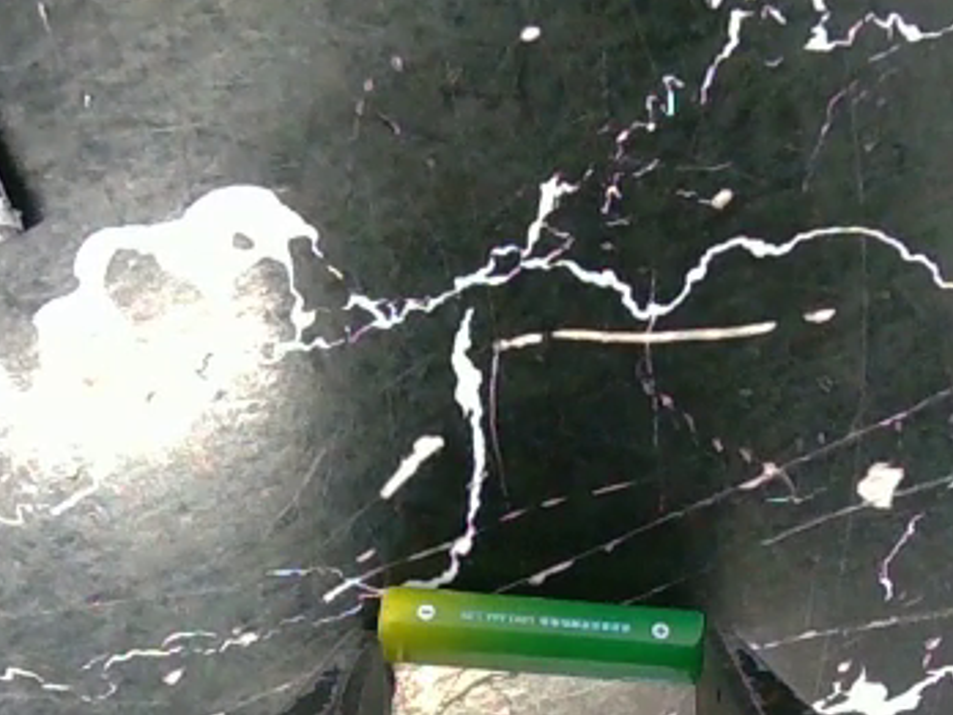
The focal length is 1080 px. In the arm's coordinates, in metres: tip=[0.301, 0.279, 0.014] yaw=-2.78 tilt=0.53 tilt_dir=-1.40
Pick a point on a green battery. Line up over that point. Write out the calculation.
Green battery: at (439, 628)
Going straight down, the gripper lands at: (562, 658)
Offset right in the picture ≈ -0.016 m
Offset up in the picture ≈ 0.008 m
Picture right, in the arm's axes = (cos(yaw), sin(yaw)) = (cos(-2.78), sin(-2.78)) = (-0.935, -0.354)
Picture up, in the arm's axes = (-sin(yaw), cos(yaw)) = (0.354, -0.935)
Move = offset right × picture right + offset up × picture up = -0.016 × (-0.935, -0.354) + 0.008 × (0.354, -0.935) = (0.018, -0.002) m
Target = tip + move = (0.301, 0.279) + (0.018, -0.002) = (0.319, 0.277) m
Distance to move = √(0.018² + (-0.002)²) = 0.018 m
Lined up before the move (within 0.02 m)? 0.018 < 0.02, so yes
